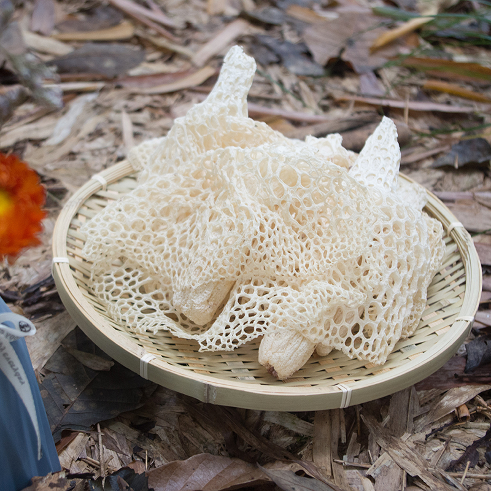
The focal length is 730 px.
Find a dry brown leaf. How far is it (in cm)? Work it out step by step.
Position in the image: (410, 104)
Edges: (337, 98), (474, 110)
Size in pixels = sqrt((474 - 337)**2 + (110 - 98)**2) = 138 px
Real size ~ 14.0 cm
Depth = focal length * real size / size in pixels = 730 * 14.0 / 138 = 74.1 cm
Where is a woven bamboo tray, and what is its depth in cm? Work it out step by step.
Position in the image: (243, 363)
Edges: (62, 299), (455, 348)
Size in pixels = sqrt((455 - 62)**2 + (348 - 299)**2) = 396 px
Real size ~ 23.6 cm
Depth = focal length * real size / size in pixels = 730 * 23.6 / 396 = 43.5 cm
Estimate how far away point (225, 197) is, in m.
0.439
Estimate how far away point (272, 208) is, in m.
0.439
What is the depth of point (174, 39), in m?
0.841
